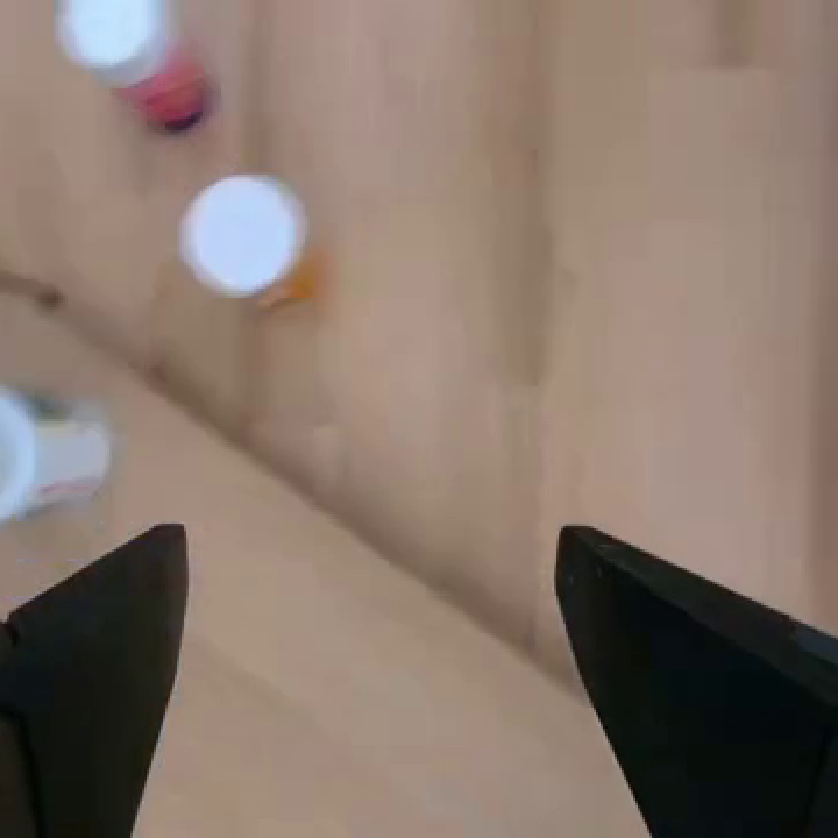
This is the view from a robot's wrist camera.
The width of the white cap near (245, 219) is 48 mm.
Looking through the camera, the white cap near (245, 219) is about 291 mm away.
